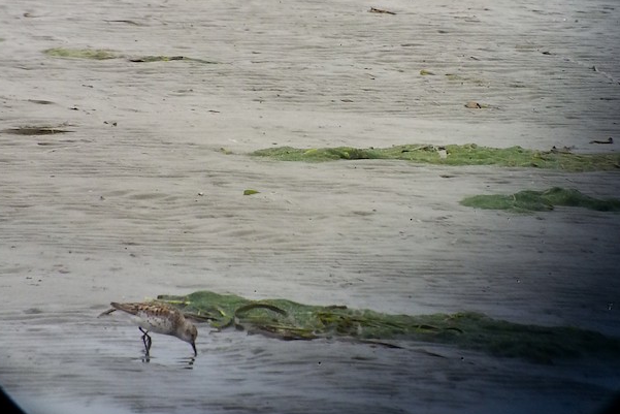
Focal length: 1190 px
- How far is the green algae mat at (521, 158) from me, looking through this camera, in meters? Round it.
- 2.26 meters, roughly.
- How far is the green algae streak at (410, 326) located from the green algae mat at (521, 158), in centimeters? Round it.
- roughly 38 centimeters
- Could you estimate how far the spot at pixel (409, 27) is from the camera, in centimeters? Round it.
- 231 centimeters or so.
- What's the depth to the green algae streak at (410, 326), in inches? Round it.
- Approximately 86 inches.
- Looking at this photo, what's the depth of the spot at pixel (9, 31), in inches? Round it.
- Its depth is about 90 inches.
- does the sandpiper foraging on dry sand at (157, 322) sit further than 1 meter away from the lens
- yes
